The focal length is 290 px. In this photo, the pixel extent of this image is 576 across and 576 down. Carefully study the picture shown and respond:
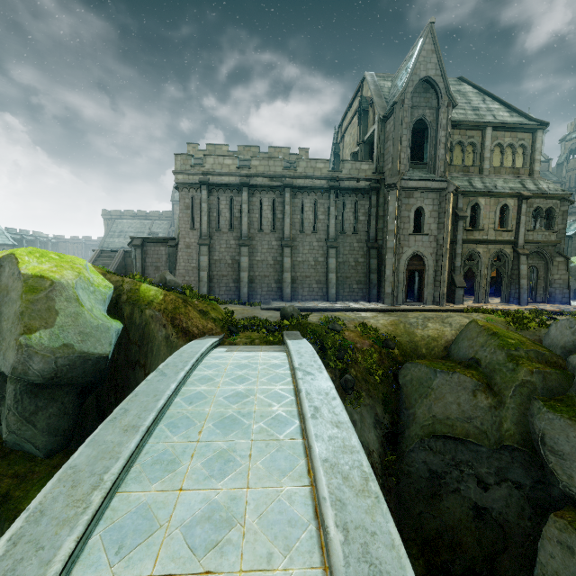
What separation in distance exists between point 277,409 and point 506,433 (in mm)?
8910

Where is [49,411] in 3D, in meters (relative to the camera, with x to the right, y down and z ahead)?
(-7.39, 3.83, 8.91)

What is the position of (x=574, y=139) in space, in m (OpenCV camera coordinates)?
(55.33, -28.75, 55.59)

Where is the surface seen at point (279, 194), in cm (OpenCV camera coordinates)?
(-65, -712, 2200)

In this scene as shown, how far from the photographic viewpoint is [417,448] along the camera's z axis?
11172 mm

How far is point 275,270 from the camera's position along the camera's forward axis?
22.3 metres

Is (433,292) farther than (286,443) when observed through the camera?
Yes

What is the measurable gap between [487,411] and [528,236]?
18541 mm

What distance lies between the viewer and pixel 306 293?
22.5 metres

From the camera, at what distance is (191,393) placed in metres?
6.04

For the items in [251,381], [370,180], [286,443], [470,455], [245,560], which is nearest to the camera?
[245,560]

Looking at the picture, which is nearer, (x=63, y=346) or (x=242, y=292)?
(x=63, y=346)

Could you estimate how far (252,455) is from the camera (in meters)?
4.27

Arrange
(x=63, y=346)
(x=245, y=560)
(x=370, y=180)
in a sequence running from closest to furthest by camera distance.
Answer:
(x=245, y=560)
(x=63, y=346)
(x=370, y=180)

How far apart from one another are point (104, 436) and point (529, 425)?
470 inches

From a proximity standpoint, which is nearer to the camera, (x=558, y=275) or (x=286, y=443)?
(x=286, y=443)

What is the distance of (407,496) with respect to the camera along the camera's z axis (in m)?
10.9

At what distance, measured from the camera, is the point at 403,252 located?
818 inches

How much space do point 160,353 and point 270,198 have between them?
592 inches

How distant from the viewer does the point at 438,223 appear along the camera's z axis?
20703mm

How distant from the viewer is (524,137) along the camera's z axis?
22.9 metres

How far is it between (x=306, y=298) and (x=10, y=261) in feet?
55.5

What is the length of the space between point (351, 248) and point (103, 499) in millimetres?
21366
